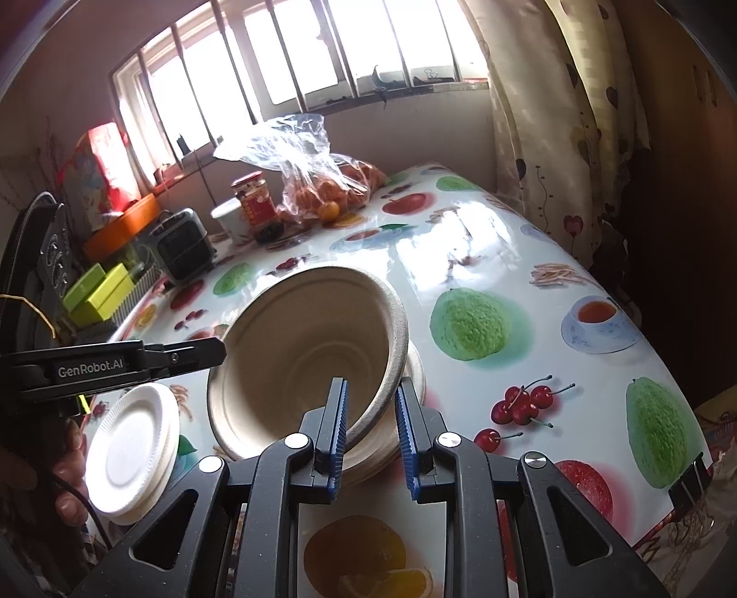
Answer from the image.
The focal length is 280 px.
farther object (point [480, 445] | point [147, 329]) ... point [147, 329]
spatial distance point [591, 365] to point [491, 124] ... 716 millimeters
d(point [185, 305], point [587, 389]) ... 558 millimeters
